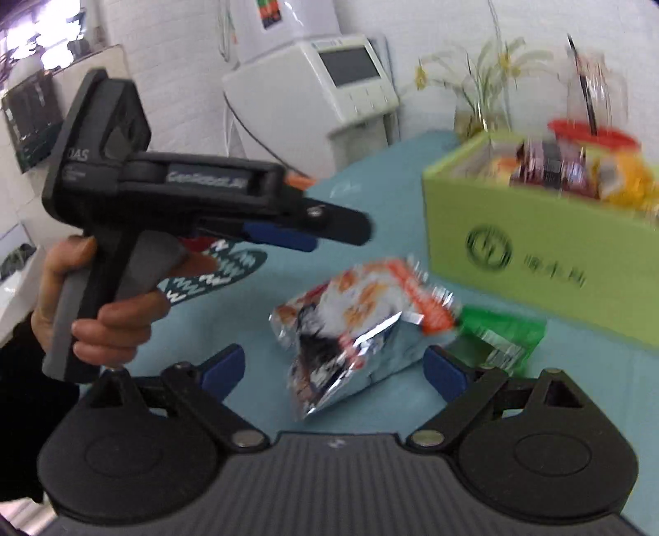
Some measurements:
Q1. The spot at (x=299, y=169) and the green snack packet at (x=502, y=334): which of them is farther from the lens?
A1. The spot at (x=299, y=169) lies farther out.

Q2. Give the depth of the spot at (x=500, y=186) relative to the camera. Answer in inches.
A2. Close to 6.6 inches.

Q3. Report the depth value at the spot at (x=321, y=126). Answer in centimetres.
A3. 62.6 centimetres.

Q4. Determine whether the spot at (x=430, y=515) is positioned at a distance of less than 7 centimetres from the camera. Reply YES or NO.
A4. YES

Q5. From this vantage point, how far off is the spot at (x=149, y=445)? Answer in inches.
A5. Approximately 1.8 inches.

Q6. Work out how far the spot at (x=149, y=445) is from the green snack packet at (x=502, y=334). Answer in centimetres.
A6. approx 15.1 centimetres

